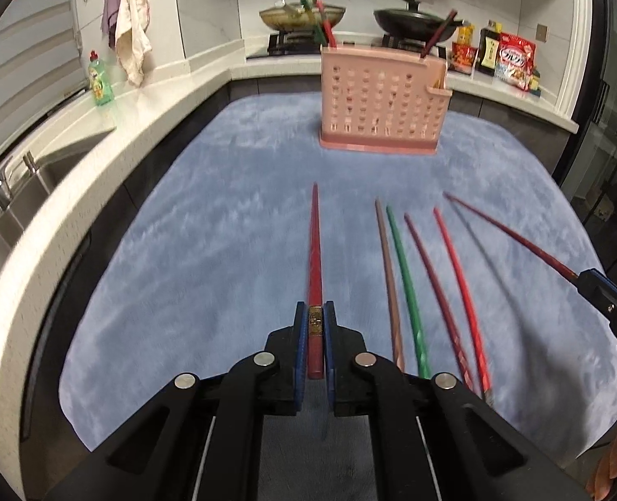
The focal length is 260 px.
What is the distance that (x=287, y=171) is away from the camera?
31.4 cm

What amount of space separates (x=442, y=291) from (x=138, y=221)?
34.2cm

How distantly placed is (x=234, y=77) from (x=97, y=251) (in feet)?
2.036

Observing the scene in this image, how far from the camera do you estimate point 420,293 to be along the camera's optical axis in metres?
0.205

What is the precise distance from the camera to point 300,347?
3.30 inches

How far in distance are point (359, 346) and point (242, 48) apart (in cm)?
131.3

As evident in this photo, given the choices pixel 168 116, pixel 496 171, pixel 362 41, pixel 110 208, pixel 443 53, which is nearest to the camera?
pixel 110 208

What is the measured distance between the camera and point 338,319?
0.196 m

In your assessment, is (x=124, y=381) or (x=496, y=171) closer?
(x=124, y=381)

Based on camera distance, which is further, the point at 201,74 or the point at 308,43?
the point at 308,43

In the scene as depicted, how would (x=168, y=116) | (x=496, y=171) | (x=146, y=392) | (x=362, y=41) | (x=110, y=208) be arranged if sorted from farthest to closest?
(x=362, y=41) > (x=168, y=116) > (x=496, y=171) > (x=110, y=208) > (x=146, y=392)

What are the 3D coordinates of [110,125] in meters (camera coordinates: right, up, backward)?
(-0.427, 0.261, -0.385)

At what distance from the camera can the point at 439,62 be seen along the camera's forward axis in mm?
272

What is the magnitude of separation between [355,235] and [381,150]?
0.173 metres

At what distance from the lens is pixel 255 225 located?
25.8 cm

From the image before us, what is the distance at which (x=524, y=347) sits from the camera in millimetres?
163

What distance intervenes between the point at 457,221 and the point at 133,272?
35.6 cm

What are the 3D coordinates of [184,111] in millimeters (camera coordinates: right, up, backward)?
(-257, 280, -431)

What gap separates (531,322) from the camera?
0.176 m

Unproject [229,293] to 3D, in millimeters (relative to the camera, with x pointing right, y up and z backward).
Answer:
(-67, -37, -210)

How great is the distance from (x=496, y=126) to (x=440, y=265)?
51.8 centimetres

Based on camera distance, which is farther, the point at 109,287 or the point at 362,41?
the point at 362,41

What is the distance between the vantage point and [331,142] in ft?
1.147
